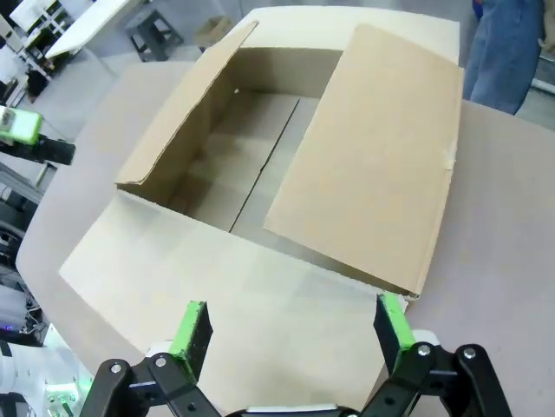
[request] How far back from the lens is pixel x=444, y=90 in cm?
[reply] 25.6
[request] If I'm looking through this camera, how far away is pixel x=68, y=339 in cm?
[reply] 41.5
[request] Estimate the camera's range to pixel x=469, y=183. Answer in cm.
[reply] 32.3
